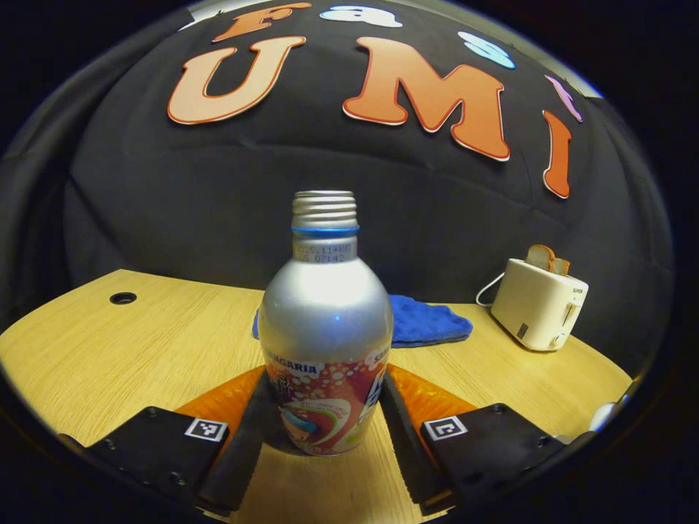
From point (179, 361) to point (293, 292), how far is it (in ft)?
0.827

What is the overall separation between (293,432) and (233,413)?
0.061m

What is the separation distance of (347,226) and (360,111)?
440 mm

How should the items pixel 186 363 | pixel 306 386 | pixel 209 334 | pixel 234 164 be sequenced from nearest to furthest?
pixel 306 386
pixel 186 363
pixel 209 334
pixel 234 164

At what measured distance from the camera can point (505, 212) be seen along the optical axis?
0.484 metres

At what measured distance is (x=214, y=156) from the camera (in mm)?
380

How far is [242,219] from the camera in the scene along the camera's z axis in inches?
17.13

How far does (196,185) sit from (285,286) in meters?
0.468

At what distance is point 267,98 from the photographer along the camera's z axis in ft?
1.162

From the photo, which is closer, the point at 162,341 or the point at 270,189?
the point at 162,341

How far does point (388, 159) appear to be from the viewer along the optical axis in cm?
42.9

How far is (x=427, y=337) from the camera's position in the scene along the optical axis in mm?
348

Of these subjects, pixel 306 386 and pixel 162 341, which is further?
pixel 162 341

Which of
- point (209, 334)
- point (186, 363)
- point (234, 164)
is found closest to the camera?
point (186, 363)

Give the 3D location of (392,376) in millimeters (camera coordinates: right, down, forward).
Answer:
(27, 76, 120)

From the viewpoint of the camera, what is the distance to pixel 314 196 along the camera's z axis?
0.290 ft

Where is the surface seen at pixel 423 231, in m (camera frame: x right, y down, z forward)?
(0.166, -0.076, 0.497)

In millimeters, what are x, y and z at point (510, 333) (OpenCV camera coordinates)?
(378, 180, 417)

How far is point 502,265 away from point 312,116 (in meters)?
0.630

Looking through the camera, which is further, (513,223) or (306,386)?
(513,223)

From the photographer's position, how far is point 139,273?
0.424 metres

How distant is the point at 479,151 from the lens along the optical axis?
16.68 inches

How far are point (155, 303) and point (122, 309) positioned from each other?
73 mm
